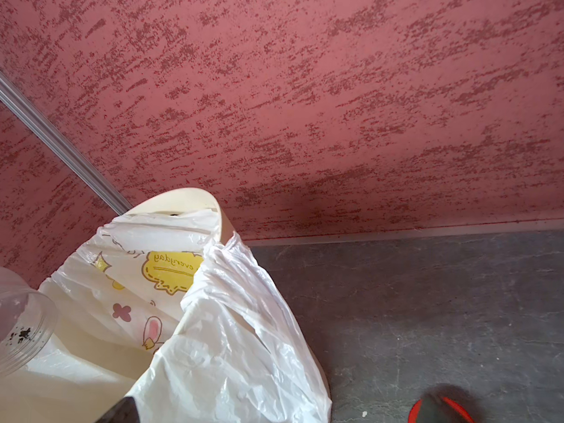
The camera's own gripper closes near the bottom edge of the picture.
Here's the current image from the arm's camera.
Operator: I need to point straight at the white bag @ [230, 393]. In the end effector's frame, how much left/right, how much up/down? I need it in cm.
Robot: left 3.1, down 7.5
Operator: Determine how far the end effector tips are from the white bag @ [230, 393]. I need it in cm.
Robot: 10.6
